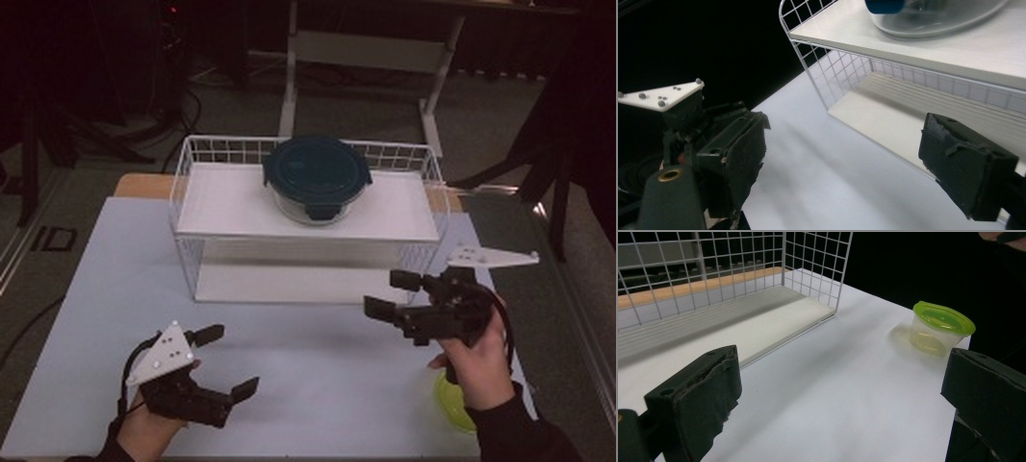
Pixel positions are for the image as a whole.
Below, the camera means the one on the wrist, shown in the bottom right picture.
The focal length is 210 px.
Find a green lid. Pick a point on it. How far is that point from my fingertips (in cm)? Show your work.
Where the fingertips would meet: at (840, 360), depth ≈ 11.4 cm
Green lid: at (938, 328), depth ≈ 33.5 cm
Forward = object depth - fingertip depth = 33.5 - 11.4 = 22.1 cm
Right of the fingertips ≈ 17.9 cm
Down from the fingertips ≈ -3.8 cm
Total distance = sqrt(forward^2 + right^2 + down^2) = sqrt(22.1^2 + 17.9^2 + (-3.8)^2) = 28.7 cm
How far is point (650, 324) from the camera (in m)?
0.299
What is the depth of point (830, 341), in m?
0.360
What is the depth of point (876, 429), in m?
0.234
